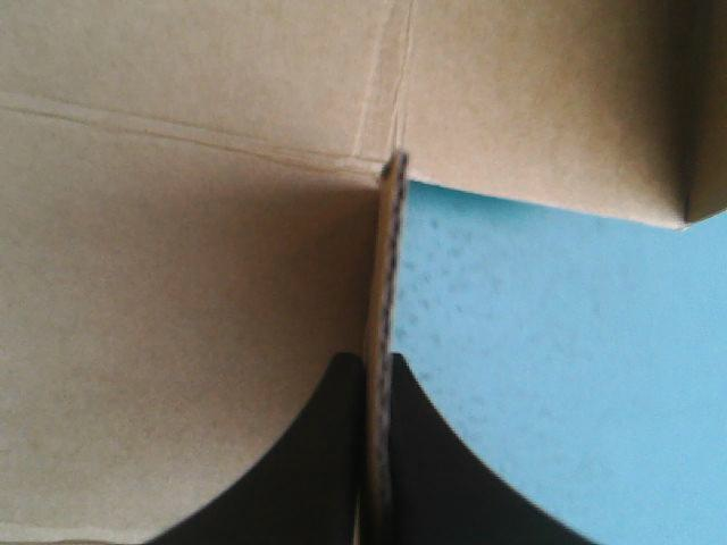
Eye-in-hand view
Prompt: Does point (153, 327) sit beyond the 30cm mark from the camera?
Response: no

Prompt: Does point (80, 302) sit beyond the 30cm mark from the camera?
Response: no

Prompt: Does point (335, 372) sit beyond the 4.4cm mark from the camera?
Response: yes

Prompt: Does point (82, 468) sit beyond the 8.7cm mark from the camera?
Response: yes

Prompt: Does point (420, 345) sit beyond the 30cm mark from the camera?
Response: no

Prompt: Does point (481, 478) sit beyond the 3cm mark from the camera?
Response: yes

